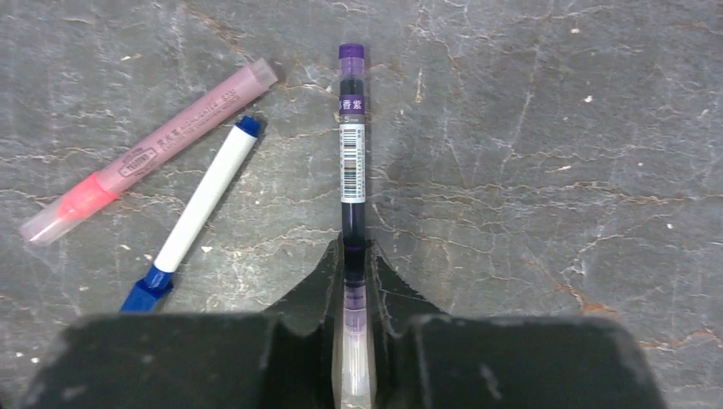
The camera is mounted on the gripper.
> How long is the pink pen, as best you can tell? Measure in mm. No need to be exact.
117 millimetres end to end.
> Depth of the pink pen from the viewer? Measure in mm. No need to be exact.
The depth is 134 millimetres.
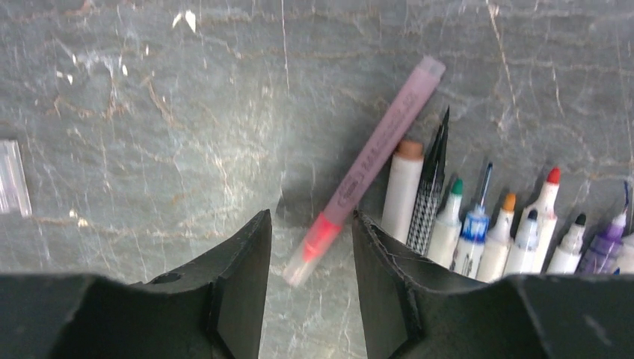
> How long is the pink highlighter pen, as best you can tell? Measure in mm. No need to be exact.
127 millimetres end to end.
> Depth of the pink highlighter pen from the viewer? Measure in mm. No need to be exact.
The depth is 132 millimetres.
